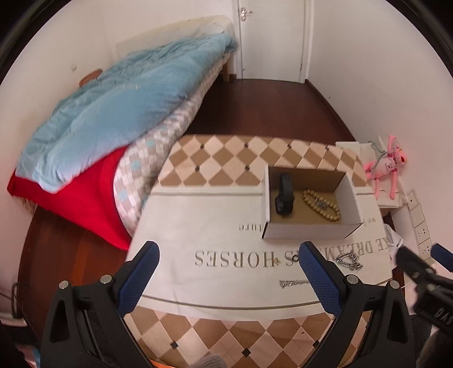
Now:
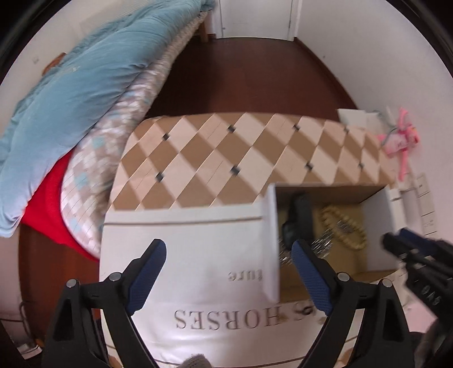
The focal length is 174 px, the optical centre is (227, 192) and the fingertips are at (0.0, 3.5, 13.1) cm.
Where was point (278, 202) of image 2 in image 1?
[270, 178]
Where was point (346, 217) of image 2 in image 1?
[322, 198]
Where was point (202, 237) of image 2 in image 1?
[222, 203]
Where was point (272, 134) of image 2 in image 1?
[273, 149]
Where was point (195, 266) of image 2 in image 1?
[216, 220]
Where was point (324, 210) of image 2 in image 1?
[305, 192]
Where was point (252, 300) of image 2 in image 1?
[254, 245]
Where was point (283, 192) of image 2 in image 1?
[274, 173]
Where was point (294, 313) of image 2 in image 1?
[285, 259]
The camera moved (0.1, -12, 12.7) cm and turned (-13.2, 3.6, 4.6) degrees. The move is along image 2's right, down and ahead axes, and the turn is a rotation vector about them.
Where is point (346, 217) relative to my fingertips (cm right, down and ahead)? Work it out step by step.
Same point in image 1: (322, 198)
Lens distortion: too large to triangulate
Depth by eye ≈ 21.7 cm
Right of the camera ≈ 18.1 cm
Down from the camera ≈ 3.9 cm
Offset = (right, down, depth) − fingertips = (18.1, 3.9, 21.7) − (0.0, 3.5, 13.1) = (18.1, 0.4, 8.6) cm
Would the fingertips close on that exact spot? no
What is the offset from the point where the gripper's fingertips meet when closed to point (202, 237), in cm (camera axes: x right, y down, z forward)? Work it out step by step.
Same point in image 1: (222, 203)
Lens distortion: small
Without the rotation = (222, 203) rotated by (13.2, -3.6, -4.6) degrees = (210, 163)
Shift in y = 163 − 237 = -74 px
Pixels from centre = 163 − 192 = -29 px
Depth = (focal length × move down − pixels from centre × move ahead) / shift = (174 × (-12) − (-29) × 12.7) / (-74) = (-2088 − (-368.3)) / (-74) = -1719.7 / (-74) = 23.2 cm
Right of the camera ≈ -3.5 cm
Down from the camera ≈ 6.3 cm
Offset = (right, down, depth) − fingertips = (-3.5, 6.3, 23.2) − (0.0, 3.5, 13.1) = (-3.5, 2.8, 10.1) cm
Would the fingertips close on that exact spot? no
